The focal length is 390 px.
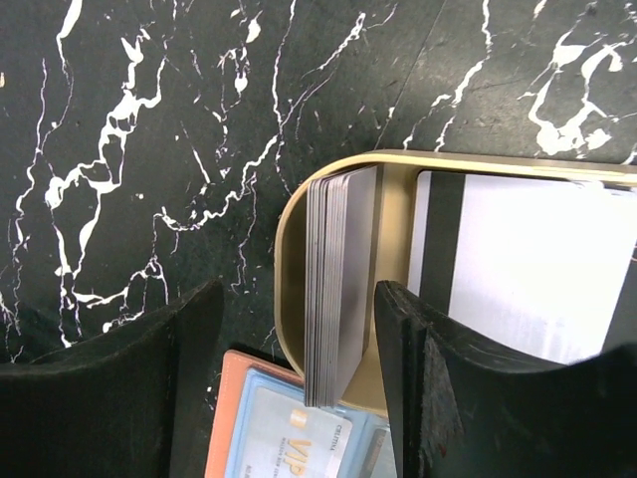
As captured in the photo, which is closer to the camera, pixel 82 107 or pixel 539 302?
pixel 539 302

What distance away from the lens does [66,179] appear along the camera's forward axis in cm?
21.6

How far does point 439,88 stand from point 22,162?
22.7cm

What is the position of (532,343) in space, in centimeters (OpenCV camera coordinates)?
(8.6, 4.0, 15.6)

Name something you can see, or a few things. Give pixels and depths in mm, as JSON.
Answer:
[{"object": "card holder", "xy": [224, 418], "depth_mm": 229}, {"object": "pale blue card", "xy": [289, 438], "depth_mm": 212}]

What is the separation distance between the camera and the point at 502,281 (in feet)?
0.49

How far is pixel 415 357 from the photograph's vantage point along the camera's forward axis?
0.09 m

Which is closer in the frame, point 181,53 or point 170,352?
point 170,352

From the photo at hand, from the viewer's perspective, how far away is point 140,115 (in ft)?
0.63

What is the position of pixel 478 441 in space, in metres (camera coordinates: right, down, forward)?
(0.026, 0.032, 0.063)

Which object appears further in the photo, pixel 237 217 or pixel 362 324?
pixel 237 217

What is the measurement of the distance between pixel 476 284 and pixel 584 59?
92 mm

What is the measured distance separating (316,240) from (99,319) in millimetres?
183

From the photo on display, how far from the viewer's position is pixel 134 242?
0.709ft

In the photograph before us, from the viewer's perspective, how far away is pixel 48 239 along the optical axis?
9.14 inches

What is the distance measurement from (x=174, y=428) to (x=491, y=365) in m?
0.07

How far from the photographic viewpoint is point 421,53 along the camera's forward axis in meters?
0.15

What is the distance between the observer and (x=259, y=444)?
22.0cm
